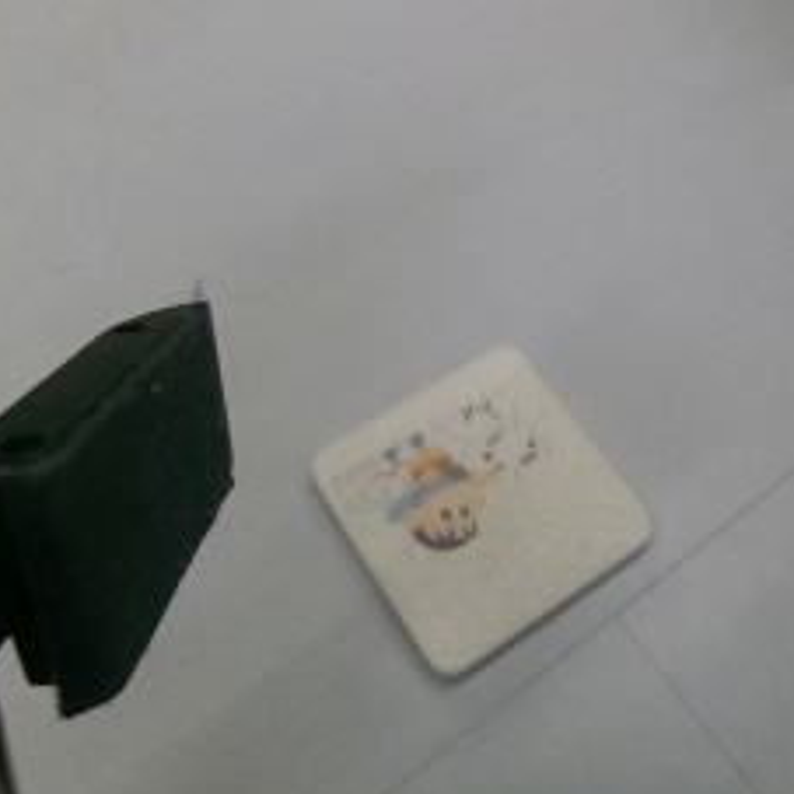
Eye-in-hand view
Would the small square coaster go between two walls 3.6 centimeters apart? No
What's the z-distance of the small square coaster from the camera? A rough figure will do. About 16 centimeters
